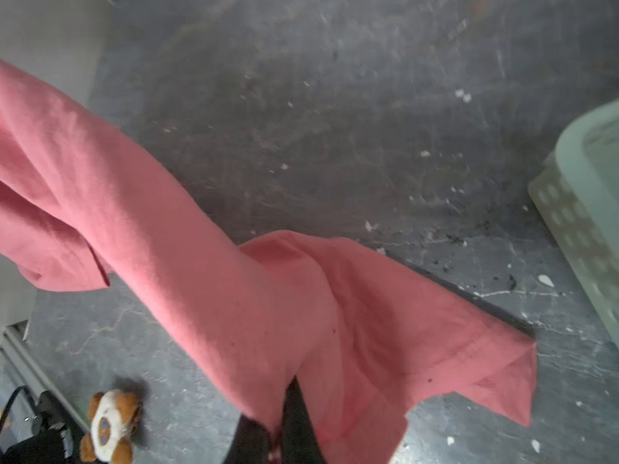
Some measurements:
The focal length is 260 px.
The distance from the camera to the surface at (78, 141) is 13.1cm.
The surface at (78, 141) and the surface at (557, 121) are 32.3cm apart.
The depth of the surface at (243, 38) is 33.6cm.
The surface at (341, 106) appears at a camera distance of 27.7cm.
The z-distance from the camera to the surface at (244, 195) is 30.7cm.
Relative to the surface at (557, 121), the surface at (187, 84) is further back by 14.8cm.
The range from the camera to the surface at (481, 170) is 22.9cm.
